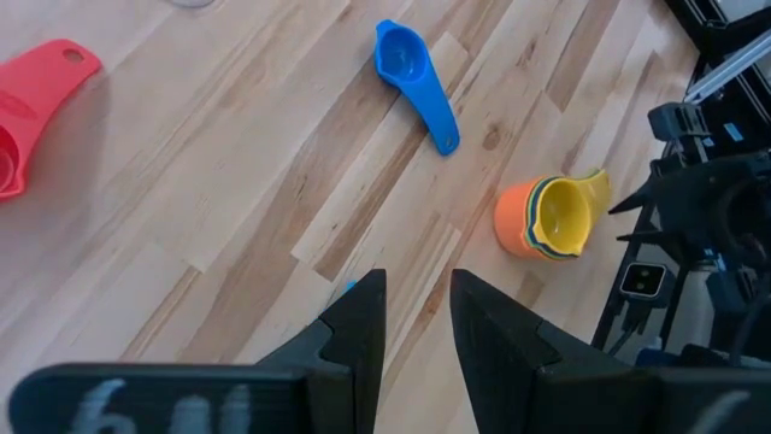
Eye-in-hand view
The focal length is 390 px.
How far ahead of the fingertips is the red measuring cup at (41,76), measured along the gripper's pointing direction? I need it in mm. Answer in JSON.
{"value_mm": 161}
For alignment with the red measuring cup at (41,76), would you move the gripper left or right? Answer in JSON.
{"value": "left"}
